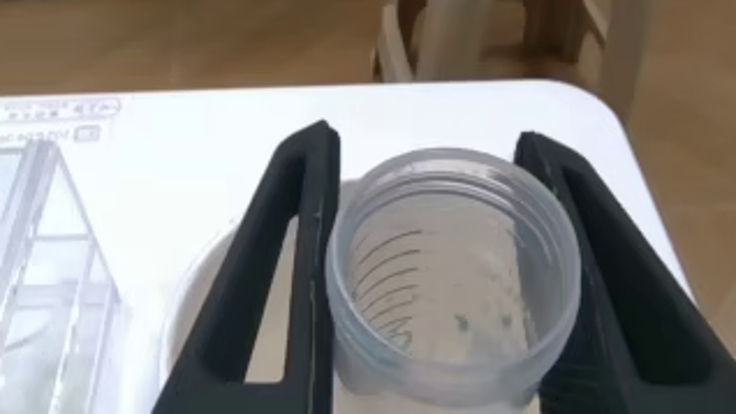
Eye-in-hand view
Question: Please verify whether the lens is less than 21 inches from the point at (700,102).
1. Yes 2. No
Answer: 2

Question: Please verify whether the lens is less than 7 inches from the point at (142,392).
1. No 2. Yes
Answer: 1

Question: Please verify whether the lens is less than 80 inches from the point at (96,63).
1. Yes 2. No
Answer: 1

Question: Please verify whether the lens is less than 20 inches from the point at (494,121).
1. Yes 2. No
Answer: 1

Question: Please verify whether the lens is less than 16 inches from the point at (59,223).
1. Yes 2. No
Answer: 1

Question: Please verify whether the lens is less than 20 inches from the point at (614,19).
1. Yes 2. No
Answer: 2

